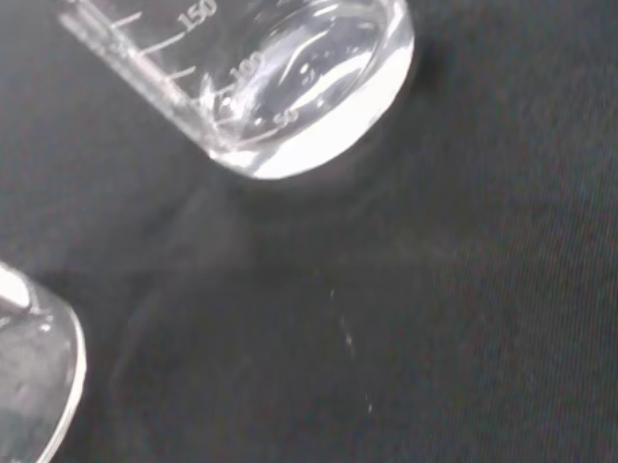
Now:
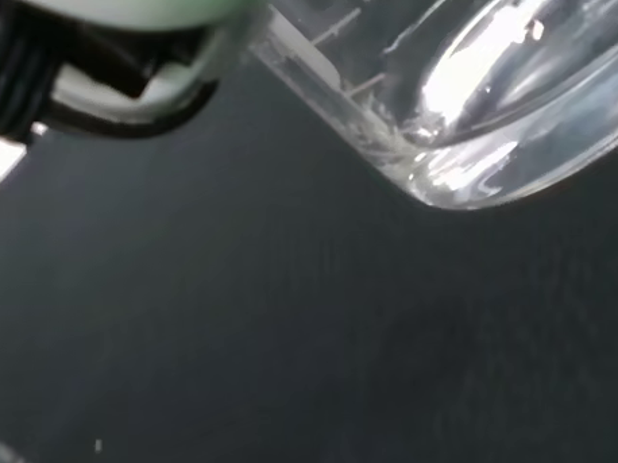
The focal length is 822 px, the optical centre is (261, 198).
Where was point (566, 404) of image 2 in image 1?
[401, 123]
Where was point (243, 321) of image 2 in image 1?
hidden
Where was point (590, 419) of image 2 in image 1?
[420, 134]
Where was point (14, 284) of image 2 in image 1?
out of view
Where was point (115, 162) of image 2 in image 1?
out of view
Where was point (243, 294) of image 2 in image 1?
hidden
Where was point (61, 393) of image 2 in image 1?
out of view
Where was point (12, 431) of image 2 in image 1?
out of view
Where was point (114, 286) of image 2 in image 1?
out of view
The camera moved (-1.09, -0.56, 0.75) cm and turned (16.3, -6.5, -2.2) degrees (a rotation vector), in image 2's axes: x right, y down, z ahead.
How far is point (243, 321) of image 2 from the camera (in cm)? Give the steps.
Match in image 1: hidden, so can't triangulate
Depth ≈ 28.1 cm
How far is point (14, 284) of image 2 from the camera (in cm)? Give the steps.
Match in image 1: out of view, so can't triangulate
Depth ≈ 46.0 cm
